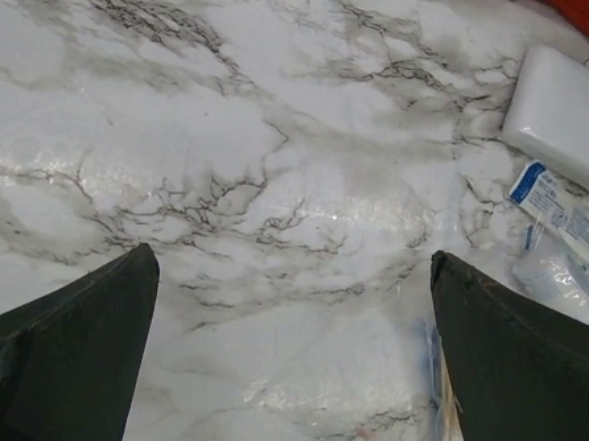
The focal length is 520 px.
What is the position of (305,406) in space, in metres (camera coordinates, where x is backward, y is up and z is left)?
(-0.285, -0.101, -0.006)

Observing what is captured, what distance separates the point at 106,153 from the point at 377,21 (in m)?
0.17

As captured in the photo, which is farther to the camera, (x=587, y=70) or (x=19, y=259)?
(x=587, y=70)

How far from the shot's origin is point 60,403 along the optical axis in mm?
99

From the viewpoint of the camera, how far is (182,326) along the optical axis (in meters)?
0.27

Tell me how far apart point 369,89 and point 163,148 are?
125 millimetres

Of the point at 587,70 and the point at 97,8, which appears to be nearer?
the point at 97,8

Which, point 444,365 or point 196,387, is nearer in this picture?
point 196,387

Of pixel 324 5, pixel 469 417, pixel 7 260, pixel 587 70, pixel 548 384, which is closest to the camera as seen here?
pixel 548 384

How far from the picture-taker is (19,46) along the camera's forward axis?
0.25 meters

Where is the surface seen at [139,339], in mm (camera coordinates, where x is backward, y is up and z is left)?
(-141, -32, 42)

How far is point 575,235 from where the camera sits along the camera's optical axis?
0.33 m

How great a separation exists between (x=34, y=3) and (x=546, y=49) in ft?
0.98

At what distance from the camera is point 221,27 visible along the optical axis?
0.919ft

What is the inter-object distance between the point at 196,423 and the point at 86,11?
21.7cm

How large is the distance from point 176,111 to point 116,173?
4.4 centimetres

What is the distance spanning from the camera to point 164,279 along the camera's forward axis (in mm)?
266

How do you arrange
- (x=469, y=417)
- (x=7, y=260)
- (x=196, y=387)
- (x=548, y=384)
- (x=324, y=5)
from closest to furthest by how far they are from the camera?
(x=548, y=384) < (x=469, y=417) < (x=7, y=260) < (x=196, y=387) < (x=324, y=5)

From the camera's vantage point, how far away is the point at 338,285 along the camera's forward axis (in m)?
0.29

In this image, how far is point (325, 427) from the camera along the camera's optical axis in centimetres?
28.7

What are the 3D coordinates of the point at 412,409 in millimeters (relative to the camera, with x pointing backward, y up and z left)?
(-303, -111, -69)

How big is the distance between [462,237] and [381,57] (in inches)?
4.77

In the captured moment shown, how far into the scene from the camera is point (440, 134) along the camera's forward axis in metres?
0.32
